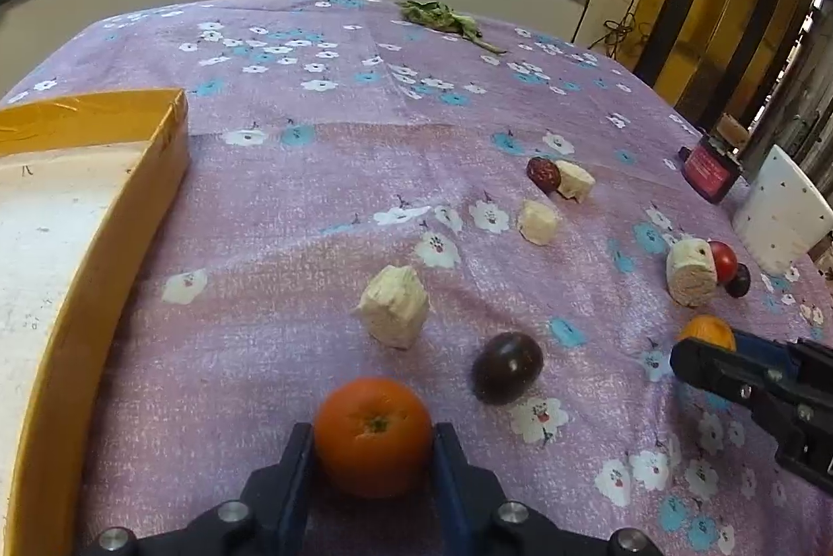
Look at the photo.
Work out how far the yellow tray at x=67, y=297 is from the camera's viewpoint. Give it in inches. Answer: Its depth is about 3.7 in.
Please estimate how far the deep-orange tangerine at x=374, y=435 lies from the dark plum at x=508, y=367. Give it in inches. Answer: 2.2 in or so.
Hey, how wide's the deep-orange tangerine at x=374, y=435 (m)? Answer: Close to 0.032 m.
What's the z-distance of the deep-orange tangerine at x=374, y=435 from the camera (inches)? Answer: It's roughly 4.0 in from the lens.
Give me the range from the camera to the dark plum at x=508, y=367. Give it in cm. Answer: Looks like 12.9 cm.
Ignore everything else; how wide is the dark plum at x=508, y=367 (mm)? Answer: 28 mm
